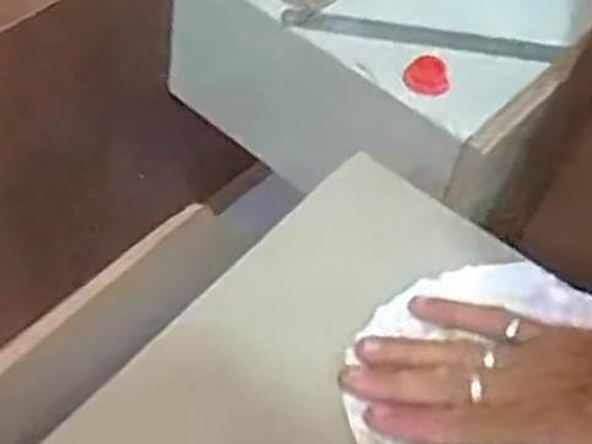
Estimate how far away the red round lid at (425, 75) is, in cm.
84.7
